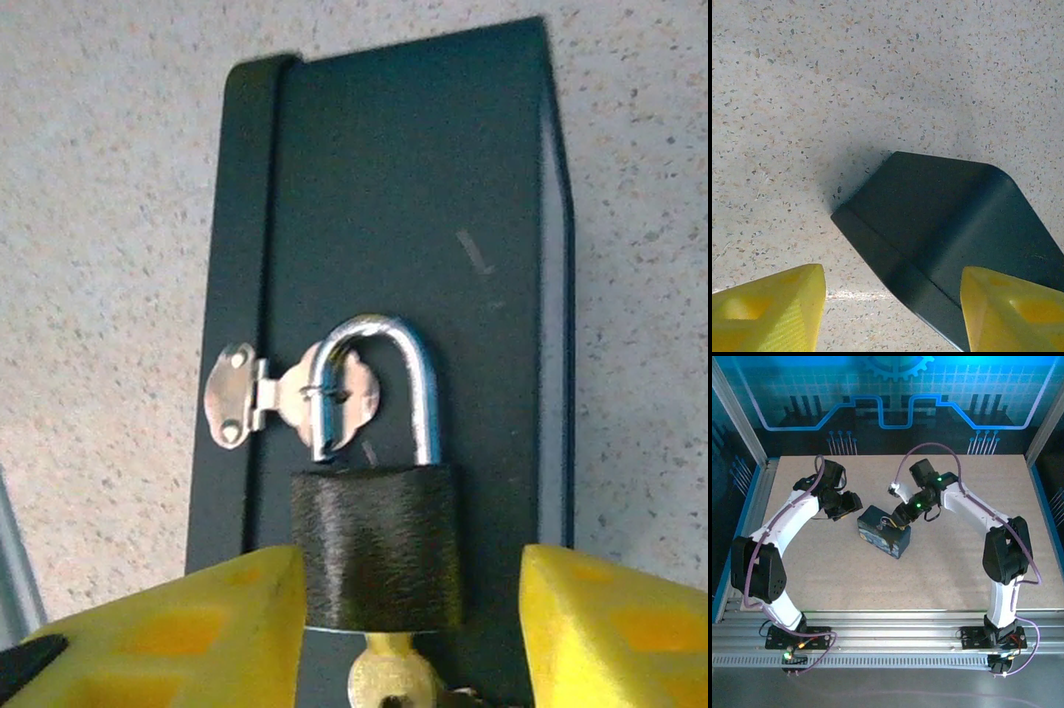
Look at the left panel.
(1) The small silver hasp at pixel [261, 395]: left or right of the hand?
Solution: left
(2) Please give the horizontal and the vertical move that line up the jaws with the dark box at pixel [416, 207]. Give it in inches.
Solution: 0.0 inches right / 1.9 inches up
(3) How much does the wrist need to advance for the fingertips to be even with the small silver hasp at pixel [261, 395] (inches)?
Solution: ~1.5 inches
